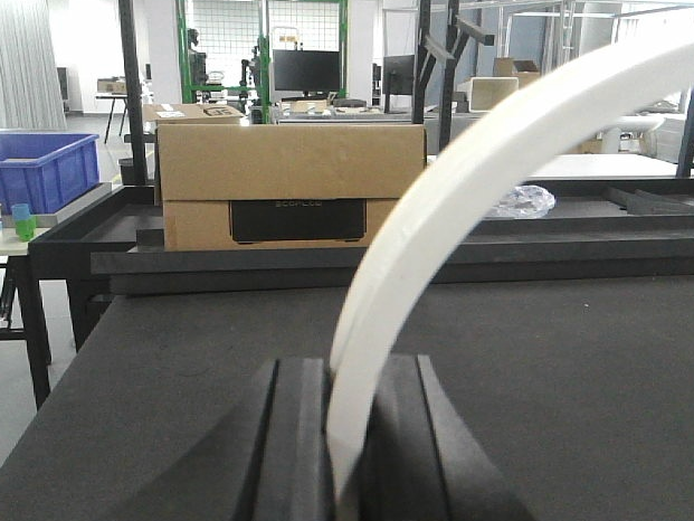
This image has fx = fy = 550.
cardboard box pixel ... (x=286, y=182)
farthest of the surface at (x=154, y=496) and the surface at (x=203, y=145) ... surface at (x=203, y=145)
excess range of the blue bin at pixel (x=43, y=167) relative to the surface at (x=411, y=401) (m) ... 1.552
the surface at (x=459, y=257) distance from lens (m) ... 0.994
